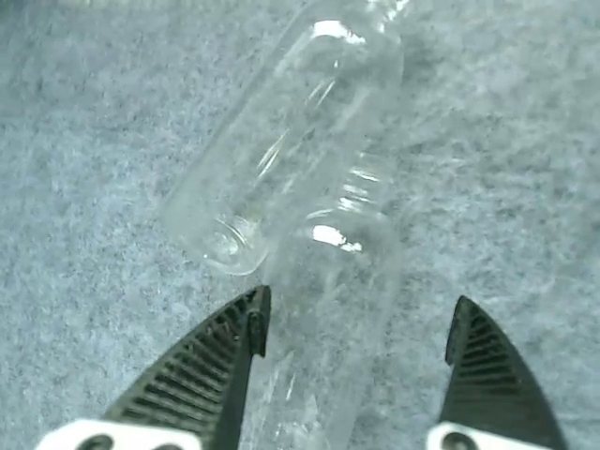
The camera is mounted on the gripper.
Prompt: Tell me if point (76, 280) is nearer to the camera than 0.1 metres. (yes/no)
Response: no

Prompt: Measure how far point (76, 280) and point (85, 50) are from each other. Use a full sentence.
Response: Measured point to point, point (76, 280) and point (85, 50) are 0.113 metres apart.

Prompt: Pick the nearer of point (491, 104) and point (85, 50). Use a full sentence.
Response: Looking at point (491, 104) and point (85, 50), what sits nearer the lens is point (491, 104).

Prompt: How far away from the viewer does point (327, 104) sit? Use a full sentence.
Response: In this image, the depth of point (327, 104) is roughly 0.146 metres.

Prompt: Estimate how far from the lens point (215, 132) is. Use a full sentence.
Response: The distance from the camera to point (215, 132) is 0.168 metres.

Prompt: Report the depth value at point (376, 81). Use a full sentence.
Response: The depth of point (376, 81) is 0.139 metres.

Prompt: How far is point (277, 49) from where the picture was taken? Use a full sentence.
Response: The depth of point (277, 49) is 0.158 metres.

